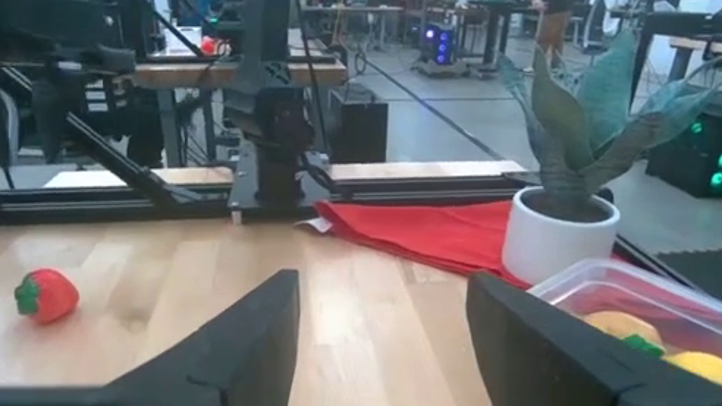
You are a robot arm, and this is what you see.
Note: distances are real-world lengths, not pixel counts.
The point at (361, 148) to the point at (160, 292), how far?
203.6 centimeters.

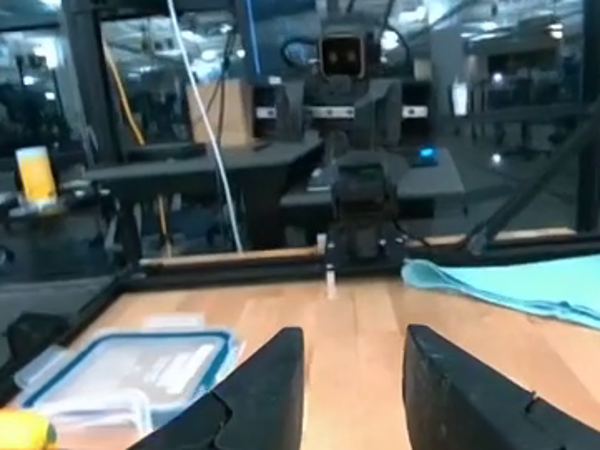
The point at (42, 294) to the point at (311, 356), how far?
339.3 centimeters.

